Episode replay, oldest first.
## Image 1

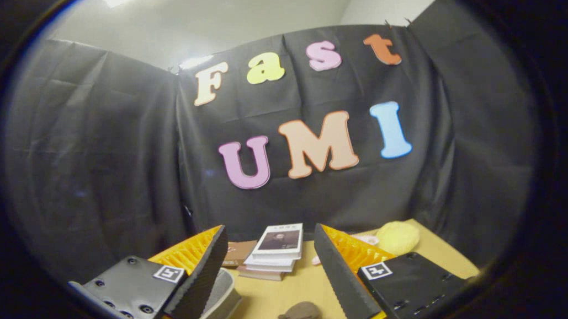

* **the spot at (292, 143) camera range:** 95.4cm
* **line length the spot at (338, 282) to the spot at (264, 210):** 96.9cm
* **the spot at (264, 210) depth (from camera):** 100.2cm
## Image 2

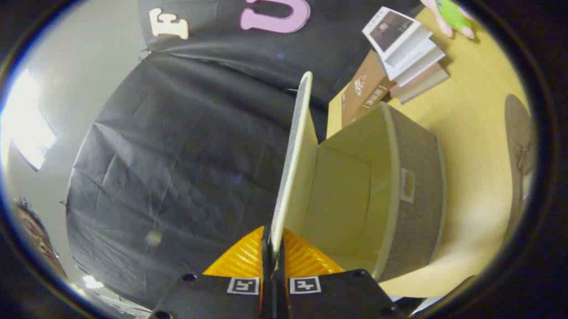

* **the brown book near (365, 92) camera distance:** 46.8cm
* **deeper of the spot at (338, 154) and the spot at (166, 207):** the spot at (166, 207)
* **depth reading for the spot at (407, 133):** 19.7cm
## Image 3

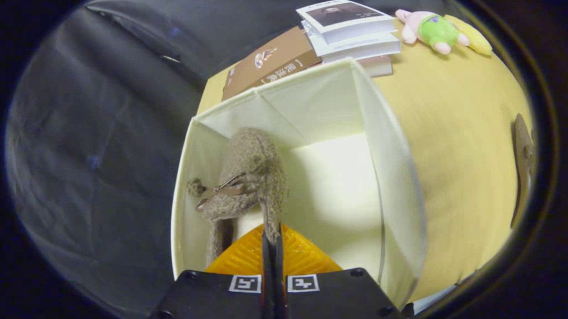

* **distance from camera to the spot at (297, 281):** 6.3cm
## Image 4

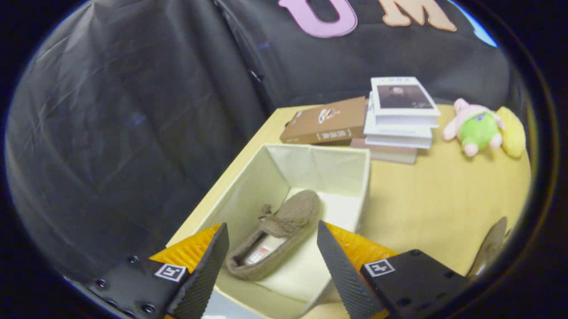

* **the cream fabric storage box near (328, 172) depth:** 31.7cm
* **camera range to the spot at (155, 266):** 5.9cm
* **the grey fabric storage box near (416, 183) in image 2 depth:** 17.2cm
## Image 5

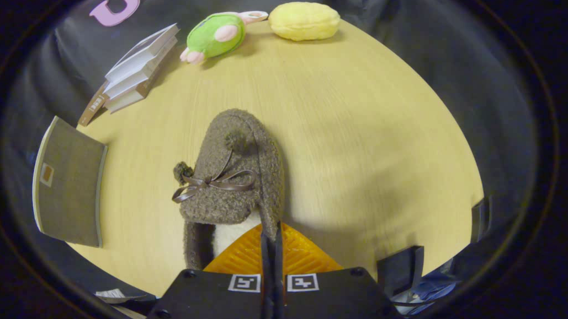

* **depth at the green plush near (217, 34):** 25.3cm
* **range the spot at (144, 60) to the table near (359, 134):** 49.8cm
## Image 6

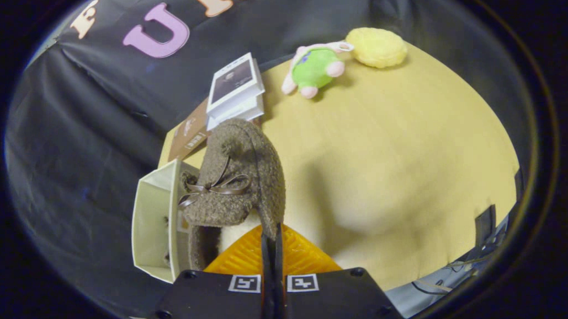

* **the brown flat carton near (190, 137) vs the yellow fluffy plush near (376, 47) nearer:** the yellow fluffy plush
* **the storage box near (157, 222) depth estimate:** 35.7cm
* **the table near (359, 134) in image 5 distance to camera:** 22.5cm
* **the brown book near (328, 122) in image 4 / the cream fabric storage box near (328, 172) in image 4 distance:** 24.8cm
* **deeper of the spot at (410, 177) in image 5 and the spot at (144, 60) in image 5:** the spot at (144, 60) in image 5
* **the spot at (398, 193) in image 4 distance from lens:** 33.0cm
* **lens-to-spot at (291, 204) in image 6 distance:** 35.3cm
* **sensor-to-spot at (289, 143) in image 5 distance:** 23.1cm
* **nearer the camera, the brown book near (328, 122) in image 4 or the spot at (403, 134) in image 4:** the spot at (403, 134) in image 4
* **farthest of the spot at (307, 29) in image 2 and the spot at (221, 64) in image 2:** the spot at (221, 64) in image 2
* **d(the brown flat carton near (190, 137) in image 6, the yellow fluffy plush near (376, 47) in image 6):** 61.8cm
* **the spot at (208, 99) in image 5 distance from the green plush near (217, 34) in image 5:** 16.2cm
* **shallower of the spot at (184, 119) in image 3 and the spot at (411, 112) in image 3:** the spot at (411, 112) in image 3
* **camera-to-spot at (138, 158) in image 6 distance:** 74.0cm
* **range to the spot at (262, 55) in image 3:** 38.4cm
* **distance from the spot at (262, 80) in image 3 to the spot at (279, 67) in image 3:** 5.3cm
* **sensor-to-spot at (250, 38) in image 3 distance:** 60.5cm
